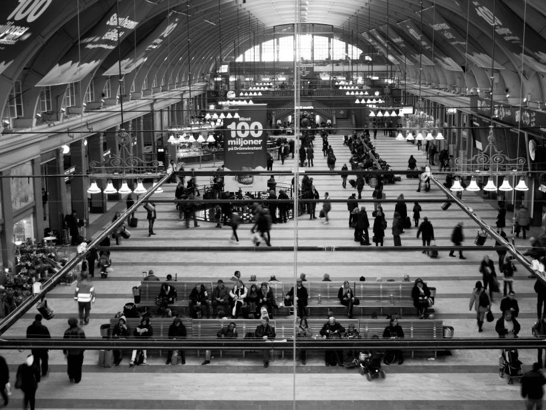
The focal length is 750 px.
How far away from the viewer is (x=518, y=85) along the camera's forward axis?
30338mm

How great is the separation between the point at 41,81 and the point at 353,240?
10755mm

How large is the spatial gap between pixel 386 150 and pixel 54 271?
1162 inches

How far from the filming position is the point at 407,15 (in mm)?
35260

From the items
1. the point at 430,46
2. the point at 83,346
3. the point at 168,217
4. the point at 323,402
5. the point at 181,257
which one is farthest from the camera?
the point at 430,46

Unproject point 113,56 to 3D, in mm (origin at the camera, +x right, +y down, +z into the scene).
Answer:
(-6406, -5951, 30071)

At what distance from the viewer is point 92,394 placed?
510 inches

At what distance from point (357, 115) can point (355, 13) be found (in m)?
17.5

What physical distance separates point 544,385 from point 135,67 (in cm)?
2591

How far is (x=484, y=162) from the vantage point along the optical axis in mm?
15736

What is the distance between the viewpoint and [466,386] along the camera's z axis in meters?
13.2

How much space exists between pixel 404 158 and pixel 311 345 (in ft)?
126

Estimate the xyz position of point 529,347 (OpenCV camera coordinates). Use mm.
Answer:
(1787, 991, 5196)

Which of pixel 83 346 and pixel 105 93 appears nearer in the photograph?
pixel 83 346

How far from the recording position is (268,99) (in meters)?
59.0

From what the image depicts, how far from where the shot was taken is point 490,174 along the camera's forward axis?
13849 millimetres

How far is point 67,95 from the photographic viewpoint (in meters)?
27.5

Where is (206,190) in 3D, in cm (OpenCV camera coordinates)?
(-265, -56, 2974)

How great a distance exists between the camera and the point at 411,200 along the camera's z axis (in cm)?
1559

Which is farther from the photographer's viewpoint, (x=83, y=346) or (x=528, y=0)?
(x=528, y=0)

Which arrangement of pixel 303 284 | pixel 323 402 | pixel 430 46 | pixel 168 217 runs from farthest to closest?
pixel 430 46 > pixel 168 217 > pixel 303 284 > pixel 323 402

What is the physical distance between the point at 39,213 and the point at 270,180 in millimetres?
9470

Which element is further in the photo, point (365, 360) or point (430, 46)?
point (430, 46)
